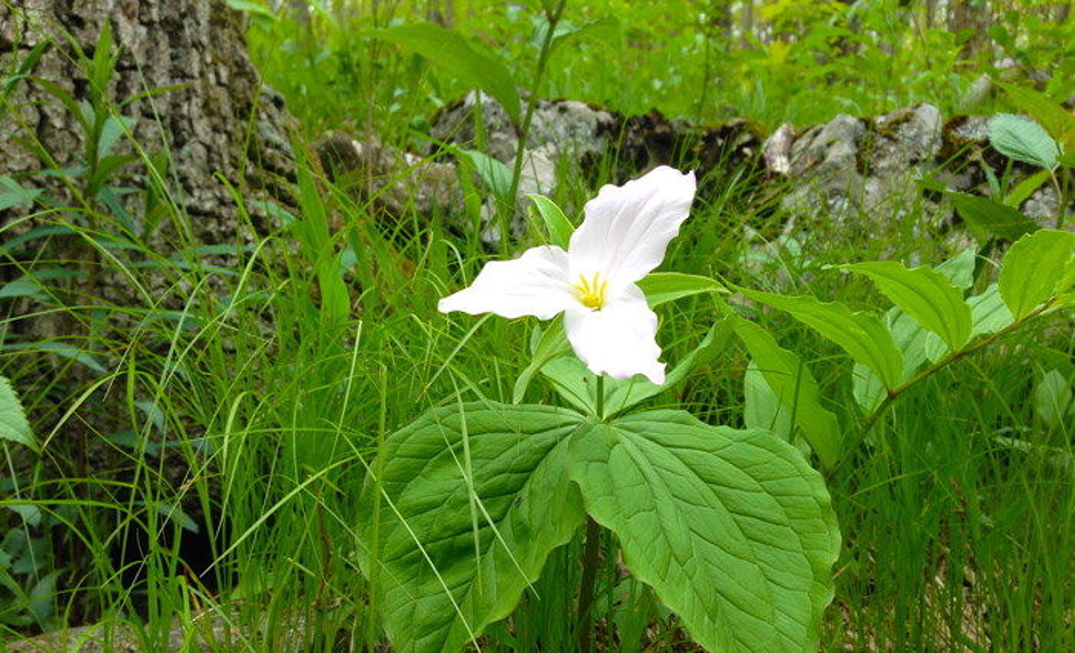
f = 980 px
### does the three-petaled white bloom seen at (x=595, y=277) exceed 20 cm in distance from the camera
yep

### does the white petal seen at (x=519, y=288) exceed 20 cm in distance from the camera
yep

### does the spot at (x=697, y=507) exceed 20 cm in distance from the camera
yep

### does the spot at (x=681, y=429) exceed 15 cm in distance from the camera
yep

### does the spot at (x=621, y=355) exceed 10 cm in distance from the camera
yep

### does the spot at (x=739, y=536) exceed 50 cm in distance from the camera
nope

